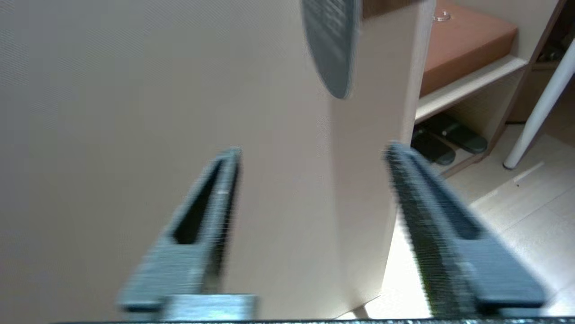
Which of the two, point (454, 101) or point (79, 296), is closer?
point (79, 296)

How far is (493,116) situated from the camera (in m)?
1.008

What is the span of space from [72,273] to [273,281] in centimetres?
30.4

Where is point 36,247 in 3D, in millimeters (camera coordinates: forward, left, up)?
(284, 243, -79)

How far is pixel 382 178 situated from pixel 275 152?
0.208m

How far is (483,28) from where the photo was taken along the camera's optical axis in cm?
83.9

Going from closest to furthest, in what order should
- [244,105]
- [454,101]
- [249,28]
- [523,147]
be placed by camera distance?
[249,28] → [244,105] → [454,101] → [523,147]

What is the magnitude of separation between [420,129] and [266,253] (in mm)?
966

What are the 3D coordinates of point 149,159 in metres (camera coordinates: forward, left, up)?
(0.271, 0.127, 0.006)

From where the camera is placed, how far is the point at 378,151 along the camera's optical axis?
1.317 ft

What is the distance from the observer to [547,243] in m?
0.907

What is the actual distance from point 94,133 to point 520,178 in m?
1.310

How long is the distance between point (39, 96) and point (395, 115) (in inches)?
13.87

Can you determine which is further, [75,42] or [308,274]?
[308,274]

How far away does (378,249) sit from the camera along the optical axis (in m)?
0.628

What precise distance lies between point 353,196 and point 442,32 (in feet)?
2.323

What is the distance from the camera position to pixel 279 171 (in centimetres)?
34.9

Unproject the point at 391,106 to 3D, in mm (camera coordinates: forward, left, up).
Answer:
(354, -129, 72)

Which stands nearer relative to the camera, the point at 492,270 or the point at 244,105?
the point at 492,270

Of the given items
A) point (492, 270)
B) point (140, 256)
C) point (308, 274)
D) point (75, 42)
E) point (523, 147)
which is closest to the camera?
point (492, 270)

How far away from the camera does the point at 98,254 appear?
0.321 m

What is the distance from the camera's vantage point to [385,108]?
35.2cm

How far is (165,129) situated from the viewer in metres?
0.258
